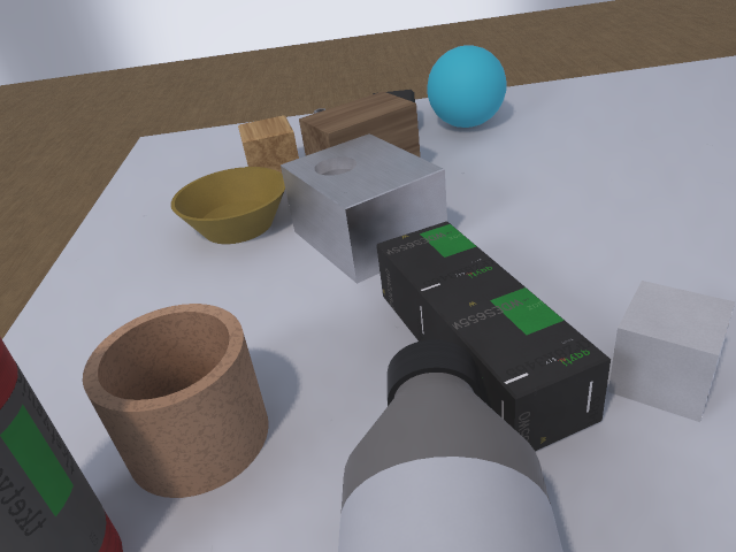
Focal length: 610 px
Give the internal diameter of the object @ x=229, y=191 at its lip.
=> 6.3cm
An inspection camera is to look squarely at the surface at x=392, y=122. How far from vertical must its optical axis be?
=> 90°
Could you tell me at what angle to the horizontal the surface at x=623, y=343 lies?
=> 90°
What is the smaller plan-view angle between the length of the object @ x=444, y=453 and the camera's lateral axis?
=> 89°
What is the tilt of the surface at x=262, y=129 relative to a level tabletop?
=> 1°
